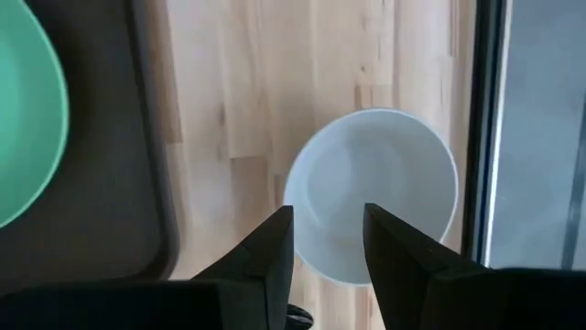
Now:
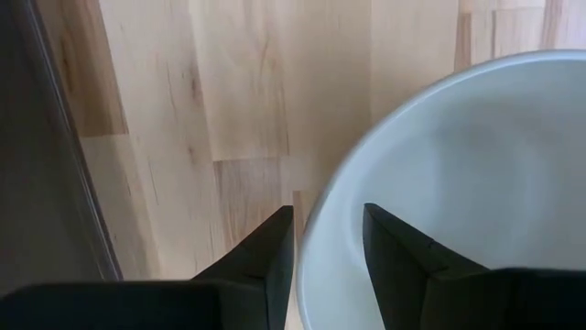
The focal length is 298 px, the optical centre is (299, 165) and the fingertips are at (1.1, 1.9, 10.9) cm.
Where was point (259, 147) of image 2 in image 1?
[255, 149]
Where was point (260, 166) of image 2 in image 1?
[255, 160]
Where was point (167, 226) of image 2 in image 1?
[199, 198]
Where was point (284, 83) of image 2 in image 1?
[270, 116]
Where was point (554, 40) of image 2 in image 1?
[399, 102]
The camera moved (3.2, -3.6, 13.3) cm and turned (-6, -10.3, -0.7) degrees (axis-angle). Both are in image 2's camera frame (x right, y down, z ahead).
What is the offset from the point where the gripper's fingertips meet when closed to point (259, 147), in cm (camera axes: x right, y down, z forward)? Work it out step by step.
In image 1: (255, 149)
Lens distortion: small
Without the rotation = (255, 149) rotated by (6, 10.3, 0.7) degrees = (309, 117)
Disparity in x = 309 − 259 = 50 px
Pixels from centre = 309 − 299 = 10 px
Depth = (focal length × move right − pixels from centre × move ahead) / disparity = (298 × 3.2 − 10 × 13.3) / 50 = (953.6 − 133) / 50 = 820.6 / 50 = 16.4 cm
Right of the camera = (x − centre x) × depth / focal length = (259 − 299) × 16.4 / 298 = -2.2 cm
Down from the camera = (y − centre y) × depth / focal length = (147 − 165) × 16.4 / 298 = -1.0 cm
Offset = (right, down, depth) − fingertips = (-2.2, -1.0, 16.4) − (1.1, 1.9, 10.9) = (-3.3, -2.9, 5.5) cm
Between the fingers? no
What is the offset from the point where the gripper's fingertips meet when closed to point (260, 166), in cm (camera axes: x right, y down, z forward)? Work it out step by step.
In image 1: (255, 160)
Lens distortion: small
Without the rotation = (255, 160) rotated by (6, 10.3, 0.7) degrees = (309, 129)
Disparity in x = 309 − 260 = 49 px
Pixels from centre = 309 − 299 = 10 px
Depth = (focal length × move right − pixels from centre × move ahead) / disparity = (298 × 3.2 − 10 × 13.3) / 49 = (953.6 − 133) / 49 = 820.6 / 49 = 16.7 cm
Right of the camera = (x − centre x) × depth / focal length = (260 − 299) × 16.7 / 298 = -2.2 cm
Down from the camera = (y − centre y) × depth / focal length = (166 − 165) × 16.7 / 298 = 0.1 cm
Offset = (right, down, depth) − fingertips = (-2.2, 0.1, 16.7) − (1.1, 1.9, 10.9) = (-3.3, -1.8, 5.8) cm
Between the fingers? no
